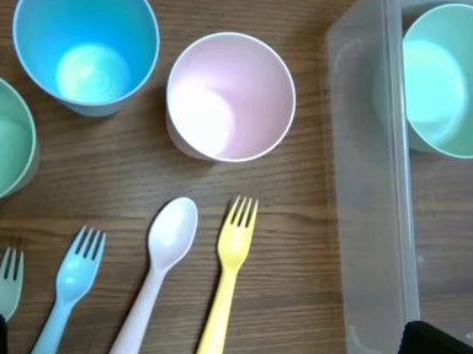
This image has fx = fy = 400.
Input: In the camera image, which side of the blue cup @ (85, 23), right or left, is the one nearer the gripper?
Output: right
Input: Suppose the left side of the image were blacked out. Would the blue cup be hidden?
Output: yes
